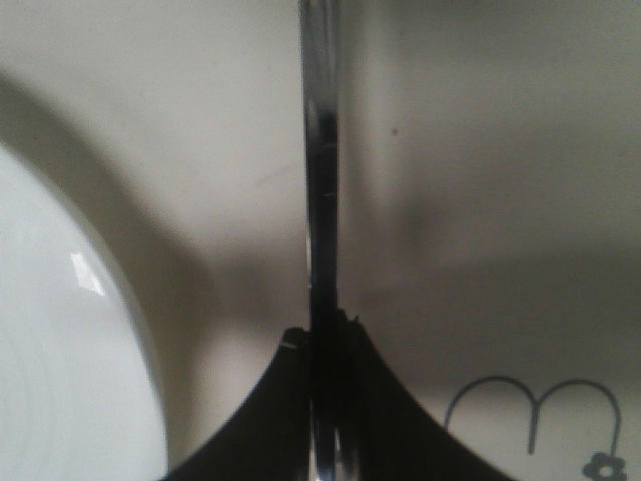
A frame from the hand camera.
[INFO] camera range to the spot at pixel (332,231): 5 in
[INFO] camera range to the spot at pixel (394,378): 3 in
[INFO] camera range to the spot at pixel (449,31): 5 in
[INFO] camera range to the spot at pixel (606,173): 5 in
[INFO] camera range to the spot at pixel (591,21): 5 in
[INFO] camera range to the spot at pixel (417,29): 5 in
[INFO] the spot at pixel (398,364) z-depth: 5 in
